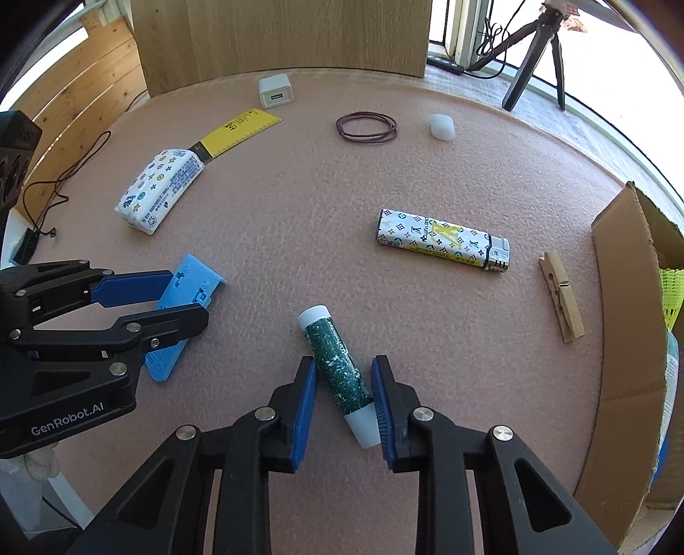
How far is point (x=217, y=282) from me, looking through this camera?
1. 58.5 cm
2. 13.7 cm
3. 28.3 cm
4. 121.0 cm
2.
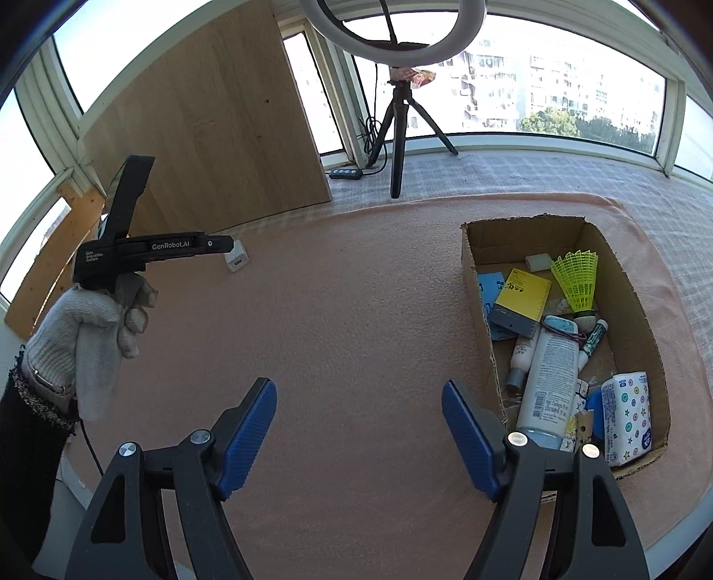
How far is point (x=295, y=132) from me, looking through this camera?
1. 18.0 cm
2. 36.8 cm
2.
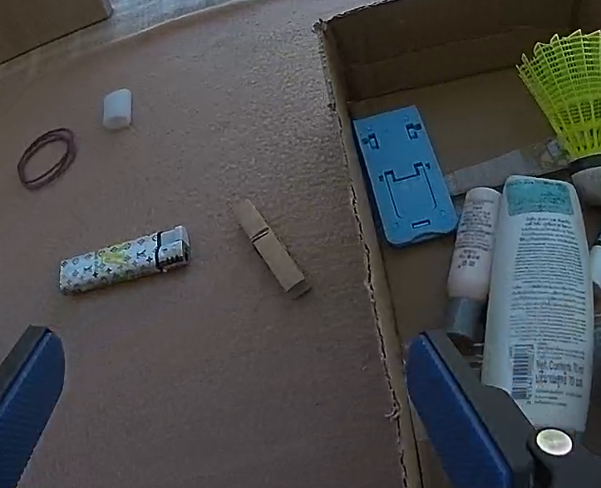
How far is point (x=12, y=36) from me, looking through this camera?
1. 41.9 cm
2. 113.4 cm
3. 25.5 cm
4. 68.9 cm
1.
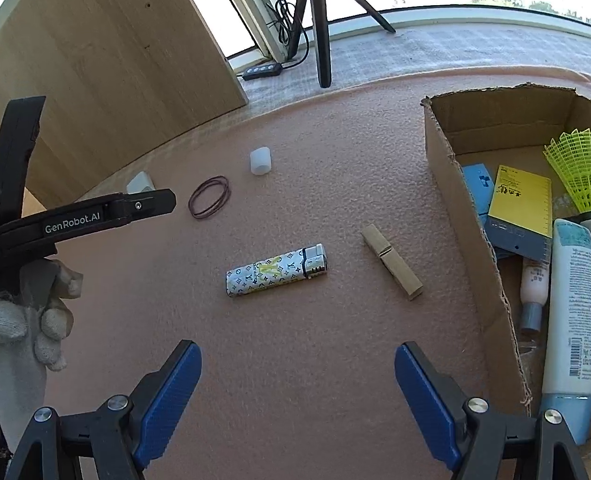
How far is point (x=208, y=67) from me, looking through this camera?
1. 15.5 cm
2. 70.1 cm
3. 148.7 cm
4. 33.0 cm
4.
